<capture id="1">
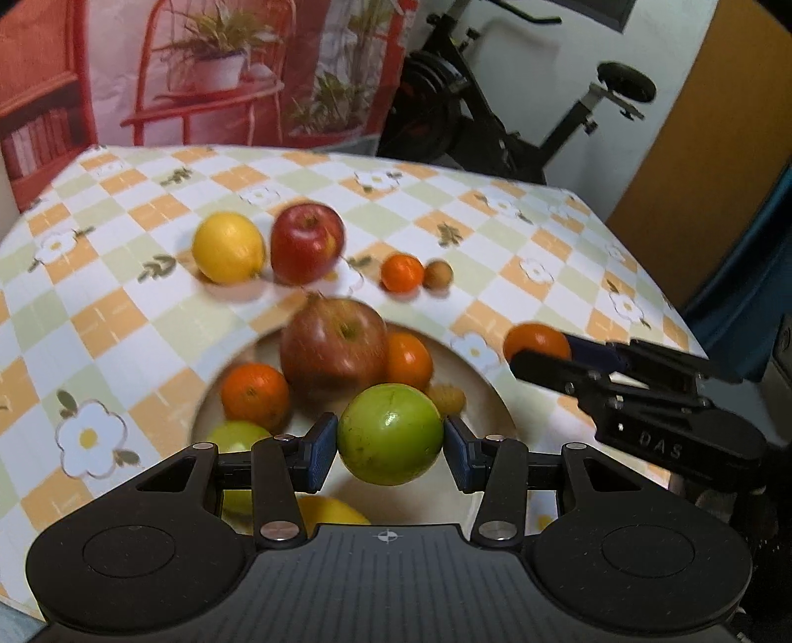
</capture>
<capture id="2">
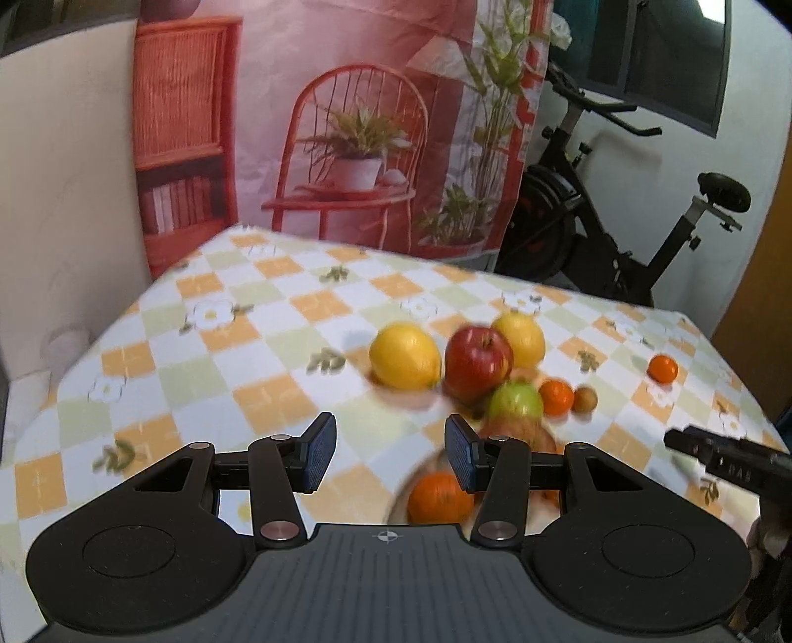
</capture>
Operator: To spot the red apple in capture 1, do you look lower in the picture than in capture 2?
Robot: No
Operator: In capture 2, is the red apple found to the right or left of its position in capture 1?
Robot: Right
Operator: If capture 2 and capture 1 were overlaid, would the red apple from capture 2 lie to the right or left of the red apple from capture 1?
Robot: Right
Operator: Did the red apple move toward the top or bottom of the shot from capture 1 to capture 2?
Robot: Bottom
